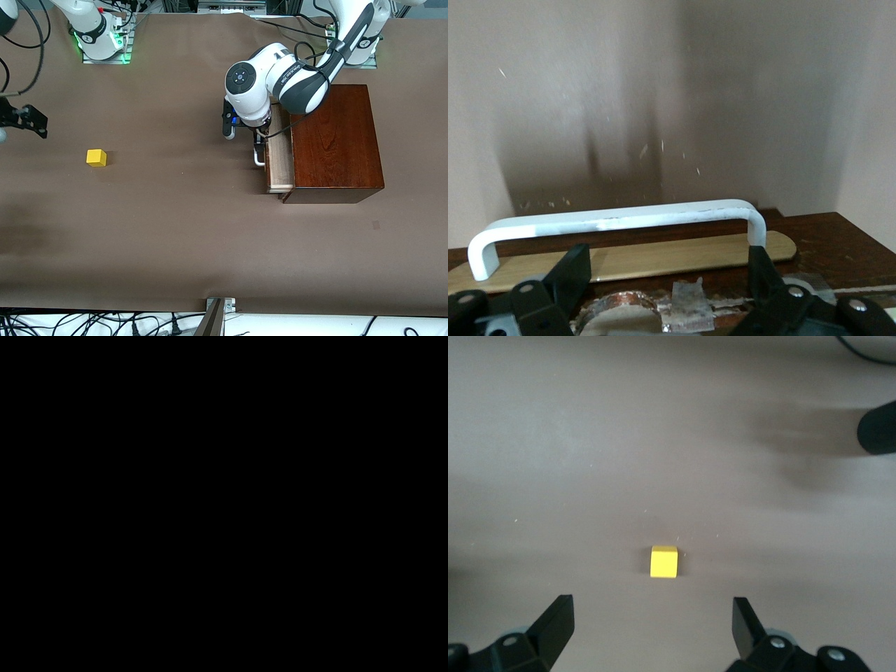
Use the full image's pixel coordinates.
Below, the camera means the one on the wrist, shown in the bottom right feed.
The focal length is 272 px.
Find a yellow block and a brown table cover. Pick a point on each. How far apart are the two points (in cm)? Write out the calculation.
Yellow block: at (663, 561), depth ≈ 51.0 cm
Brown table cover: at (588, 442), depth ≈ 54.4 cm
Difference across the image ≈ 27.9 cm
Depth difference = 54.4 − 51.0 = 3.4 cm
Distance = √(difference across the image² + depth difference²) = √(27.9² + 3.4²) = 28.1 cm
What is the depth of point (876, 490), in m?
0.555
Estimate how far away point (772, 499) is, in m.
0.556
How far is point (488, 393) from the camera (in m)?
0.535
